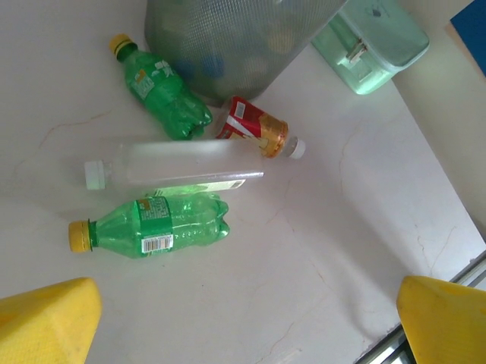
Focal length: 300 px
[request] Which lateral direction should the end effector move to line up with the white cap at (93, 168)?
[reply] Left.
[request] Hey, the gripper's getting a bit close to the bottle at (150, 79) — which way should it scoot sideways to back off?
[reply] Right.
[request] For the bottle at (150, 79) to reach the white cap at (93, 168), which vertical direction in the image does it need to move?
[reply] Down.
